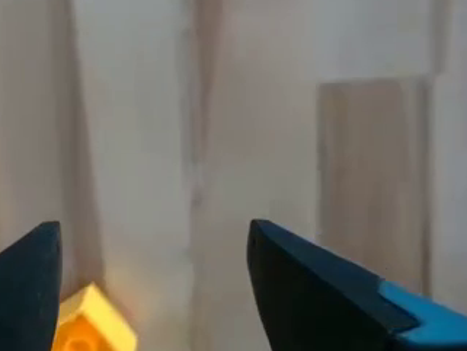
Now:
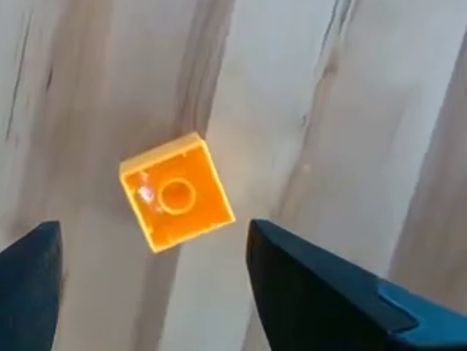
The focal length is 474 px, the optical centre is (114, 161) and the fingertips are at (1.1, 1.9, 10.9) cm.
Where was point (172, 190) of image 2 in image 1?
[75, 346]
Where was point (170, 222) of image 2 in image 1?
out of view
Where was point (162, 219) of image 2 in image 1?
out of view
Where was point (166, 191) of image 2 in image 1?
[71, 348]
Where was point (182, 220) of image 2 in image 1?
out of view
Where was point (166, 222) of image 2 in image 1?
out of view
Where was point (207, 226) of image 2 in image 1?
out of view
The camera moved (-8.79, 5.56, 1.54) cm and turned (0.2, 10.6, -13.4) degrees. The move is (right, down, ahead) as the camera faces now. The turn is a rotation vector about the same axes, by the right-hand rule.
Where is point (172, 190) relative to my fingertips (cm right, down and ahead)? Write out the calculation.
Same point in image 1: (75, 346)
Lens distortion: small
With the camera's turn undone = (75, 346) rotated by (-0.2, -10.6, 13.4) degrees = (-60, 330)
Parallax in x = -60 - 172 = -232 px
Pixels from centre = -60 - 114 = -174 px
Depth = (focal length × move right - pixels from centre × move ahead) / parallax = (474 × (-8.79) - (-174) × 1.54) / (-232) = (-4166.46 - (-267.96)) / (-232) = -3898.5 / (-232) = 16.8 cm
Right of the camera = (x - centre x) × depth / focal length = (172 - 114) × 16.8 / 474 = 2.1 cm
Down from the camera = (y - centre y) × depth / focal length = (190 - 161) × 16.8 / 474 = 1.0 cm
Offset = (right, down, depth) - fingertips = (2.1, 1.0, 16.8) - (1.1, 1.9, 10.9) = (1.0, -0.9, 5.9) cm
Is that point where the fingertips would close? no
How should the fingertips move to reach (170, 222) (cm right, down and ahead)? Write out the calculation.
Same point in image 1: out of view, so can't triangulate
Depth by eye ≈ 16.9 cm
Right of the camera = (x - centre x) × depth / focal length = (170 - 114) × 16.9 / 474 = 2.0 cm
Down from the camera = (y - centre y) × depth / focal length = (222 - 161) × 16.9 / 474 = 2.2 cm
Offset = (right, down, depth) - fingertips = (2.0, 2.2, 16.9) - (1.1, 1.9, 10.9) = (0.9, 0.3, 6.0) cm
Is that point where the fingertips would close? no
